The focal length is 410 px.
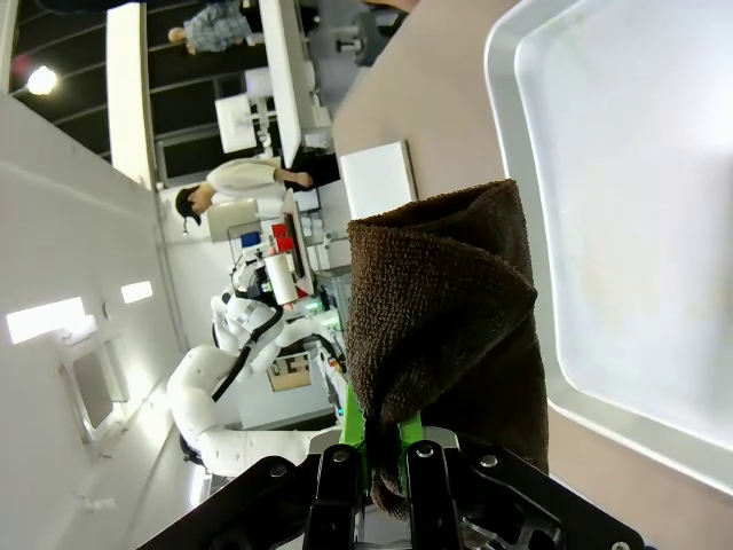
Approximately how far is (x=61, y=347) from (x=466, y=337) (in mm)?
2939

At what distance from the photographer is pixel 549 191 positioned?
34.6 cm

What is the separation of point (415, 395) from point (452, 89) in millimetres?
444

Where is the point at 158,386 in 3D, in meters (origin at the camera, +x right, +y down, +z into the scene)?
(-2.093, 1.046, 3.779)

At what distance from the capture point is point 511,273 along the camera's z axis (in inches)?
4.58

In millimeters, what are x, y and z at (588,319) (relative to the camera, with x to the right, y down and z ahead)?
(195, 32, 332)

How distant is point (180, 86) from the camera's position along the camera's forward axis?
15.672ft

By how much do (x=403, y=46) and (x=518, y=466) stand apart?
0.607 m

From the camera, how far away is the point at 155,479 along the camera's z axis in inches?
115.91

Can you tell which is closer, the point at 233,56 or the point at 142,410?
the point at 142,410

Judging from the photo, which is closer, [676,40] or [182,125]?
[676,40]

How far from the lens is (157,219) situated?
501.0 cm

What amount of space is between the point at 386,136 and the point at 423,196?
0.164 metres

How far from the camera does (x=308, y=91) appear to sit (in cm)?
170.5

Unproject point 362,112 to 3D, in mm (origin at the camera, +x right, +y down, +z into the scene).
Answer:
(-8, -347, 808)

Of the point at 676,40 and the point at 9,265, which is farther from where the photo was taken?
the point at 9,265

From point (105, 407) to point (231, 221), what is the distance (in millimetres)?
3181

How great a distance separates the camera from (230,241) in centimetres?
528.3

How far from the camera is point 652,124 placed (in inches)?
8.68

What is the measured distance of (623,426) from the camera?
0.282 meters

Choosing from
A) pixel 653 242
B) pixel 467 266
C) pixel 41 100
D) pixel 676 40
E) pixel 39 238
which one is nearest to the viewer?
pixel 467 266

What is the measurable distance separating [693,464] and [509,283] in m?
0.246

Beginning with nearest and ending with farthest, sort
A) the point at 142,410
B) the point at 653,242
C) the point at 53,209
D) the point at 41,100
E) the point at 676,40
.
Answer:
the point at 676,40, the point at 653,242, the point at 53,209, the point at 142,410, the point at 41,100
